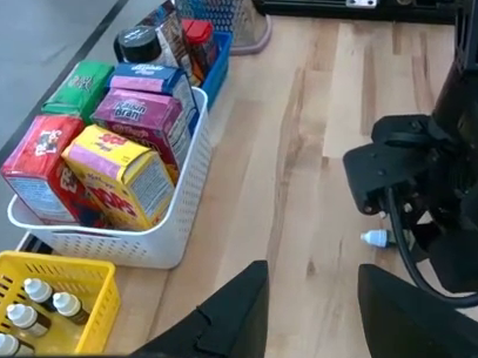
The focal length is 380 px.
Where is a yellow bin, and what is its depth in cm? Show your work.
Position in the image: (76, 276)
Edges: (27, 252), (27, 340)
Size in the image = 340 - 252 = 88 px
Actual size ~ 8.3 cm
Depth = focal length * actual size / size in the image = 380 * 8.3 / 88 = 35.8 cm
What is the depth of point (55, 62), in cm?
205.4
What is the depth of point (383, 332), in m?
0.086
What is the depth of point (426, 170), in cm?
28.2
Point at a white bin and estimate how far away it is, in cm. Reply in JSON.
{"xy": [147, 249], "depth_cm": 34.1}
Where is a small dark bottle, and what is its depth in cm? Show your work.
Position in the image: (29, 319)
Edges: (7, 308), (48, 329)
Size in the image = sqrt((48 - 7)**2 + (329 - 308)**2) = 46 px
Actual size ~ 4.1 cm
Depth = focal length * actual size / size in the image = 380 * 4.1 / 46 = 33.9 cm
